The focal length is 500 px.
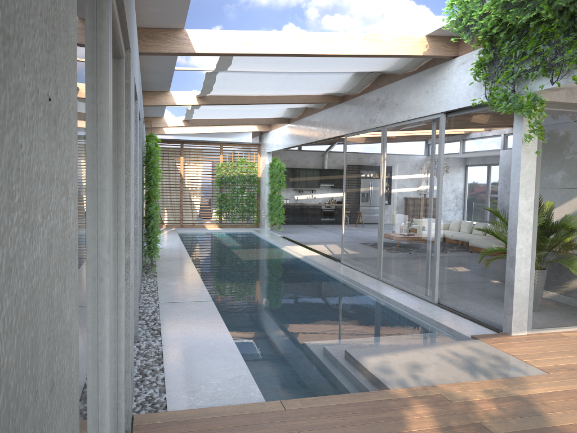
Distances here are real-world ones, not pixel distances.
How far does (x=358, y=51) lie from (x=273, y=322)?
3588 millimetres

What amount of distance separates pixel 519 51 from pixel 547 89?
521 mm

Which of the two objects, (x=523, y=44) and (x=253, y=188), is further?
(x=253, y=188)

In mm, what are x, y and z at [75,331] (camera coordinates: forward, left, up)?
(805, 343, -186)

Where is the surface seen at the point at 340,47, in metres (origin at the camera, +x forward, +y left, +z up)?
(6.24, -0.65, 2.11)

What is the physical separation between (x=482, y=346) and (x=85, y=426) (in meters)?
4.67

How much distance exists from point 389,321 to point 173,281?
147 inches

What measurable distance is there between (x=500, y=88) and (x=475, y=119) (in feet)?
2.69

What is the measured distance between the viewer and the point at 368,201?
9.43 m

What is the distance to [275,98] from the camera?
10340mm

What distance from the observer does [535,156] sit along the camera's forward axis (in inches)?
220

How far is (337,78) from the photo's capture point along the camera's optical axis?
8973 mm

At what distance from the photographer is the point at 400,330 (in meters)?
6.08

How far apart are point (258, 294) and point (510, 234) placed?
383 cm

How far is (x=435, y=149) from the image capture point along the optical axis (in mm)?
7226

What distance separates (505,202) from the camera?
5.93 m

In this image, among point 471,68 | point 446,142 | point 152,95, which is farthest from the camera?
point 152,95

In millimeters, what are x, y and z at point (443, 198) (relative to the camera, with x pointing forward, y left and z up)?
(7162, -2225, 262)

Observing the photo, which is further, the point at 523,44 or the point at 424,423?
the point at 523,44

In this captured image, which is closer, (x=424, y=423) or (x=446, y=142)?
(x=424, y=423)

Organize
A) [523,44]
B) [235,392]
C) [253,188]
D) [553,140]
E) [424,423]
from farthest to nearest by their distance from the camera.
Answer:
[253,188], [553,140], [523,44], [235,392], [424,423]

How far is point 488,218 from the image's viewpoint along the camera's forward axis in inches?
245

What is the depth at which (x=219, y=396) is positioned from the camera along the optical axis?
155 inches
